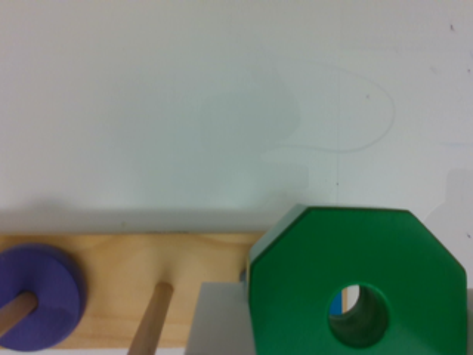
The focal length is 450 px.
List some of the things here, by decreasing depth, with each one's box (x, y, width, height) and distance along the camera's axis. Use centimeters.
wooden peg board: [0, 234, 262, 115], 33.4 cm
purple round disc: [0, 244, 86, 108], 31.4 cm

